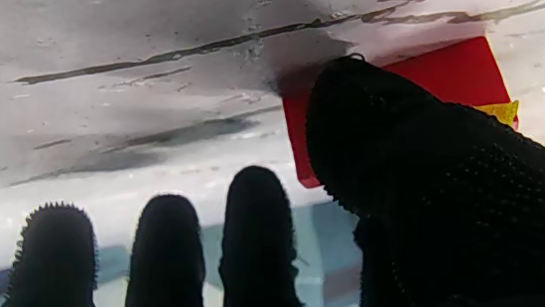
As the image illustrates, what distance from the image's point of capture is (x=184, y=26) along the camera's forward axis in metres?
0.073

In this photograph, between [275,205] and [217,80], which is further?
[275,205]

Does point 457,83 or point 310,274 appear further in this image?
point 310,274

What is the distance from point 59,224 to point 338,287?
80.9 centimetres

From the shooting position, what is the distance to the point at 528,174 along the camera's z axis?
5.4cm

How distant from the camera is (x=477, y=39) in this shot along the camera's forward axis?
9.5 cm

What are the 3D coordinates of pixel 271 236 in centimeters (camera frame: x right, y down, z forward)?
(0.0, 1.8, 11.6)

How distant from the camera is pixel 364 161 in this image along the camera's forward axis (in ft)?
0.226

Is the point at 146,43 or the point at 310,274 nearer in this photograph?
the point at 146,43

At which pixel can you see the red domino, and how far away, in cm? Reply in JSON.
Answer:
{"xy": [462, 71], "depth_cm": 9.4}

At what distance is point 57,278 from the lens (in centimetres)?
10.8

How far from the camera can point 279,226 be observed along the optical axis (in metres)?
0.117

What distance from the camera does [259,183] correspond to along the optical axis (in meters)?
0.121

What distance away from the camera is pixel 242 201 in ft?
0.392

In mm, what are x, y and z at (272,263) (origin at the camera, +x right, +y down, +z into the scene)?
(0, 23, 113)

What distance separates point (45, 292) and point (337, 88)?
0.070m

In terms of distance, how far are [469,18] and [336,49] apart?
2.3 centimetres
